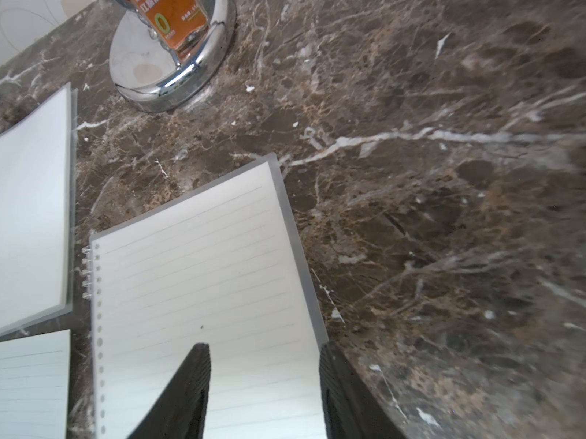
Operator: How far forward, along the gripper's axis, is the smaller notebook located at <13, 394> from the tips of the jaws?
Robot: 7.5 cm
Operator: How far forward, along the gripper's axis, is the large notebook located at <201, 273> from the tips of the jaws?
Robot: 8.5 cm
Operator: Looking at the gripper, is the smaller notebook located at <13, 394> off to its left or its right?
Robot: Left
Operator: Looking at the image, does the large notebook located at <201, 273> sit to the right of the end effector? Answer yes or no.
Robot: No
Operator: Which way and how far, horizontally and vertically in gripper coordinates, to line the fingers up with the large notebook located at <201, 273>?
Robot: Left by 4.6 cm and down by 2.9 cm
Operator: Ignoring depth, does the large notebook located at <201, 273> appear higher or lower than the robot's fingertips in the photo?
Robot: Higher
